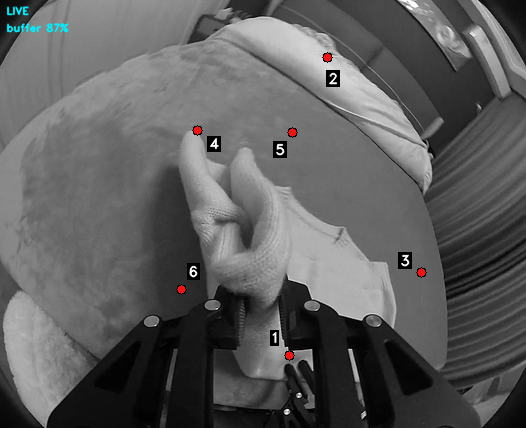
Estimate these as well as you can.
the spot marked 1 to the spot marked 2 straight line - 1.312 m
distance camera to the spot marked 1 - 0.198 m
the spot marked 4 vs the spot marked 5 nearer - the spot marked 4
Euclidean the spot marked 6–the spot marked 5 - 0.454 m
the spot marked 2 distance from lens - 0.867 m
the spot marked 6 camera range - 0.203 m
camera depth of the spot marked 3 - 0.606 m
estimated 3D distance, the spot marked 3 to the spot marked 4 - 0.889 m
